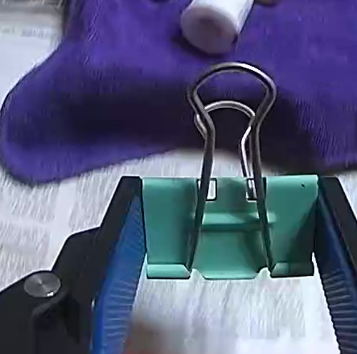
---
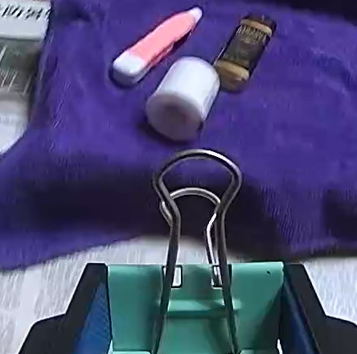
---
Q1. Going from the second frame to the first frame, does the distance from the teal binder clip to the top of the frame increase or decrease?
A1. Decrease

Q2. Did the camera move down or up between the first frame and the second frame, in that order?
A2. Up

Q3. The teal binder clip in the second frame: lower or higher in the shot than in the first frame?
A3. Lower

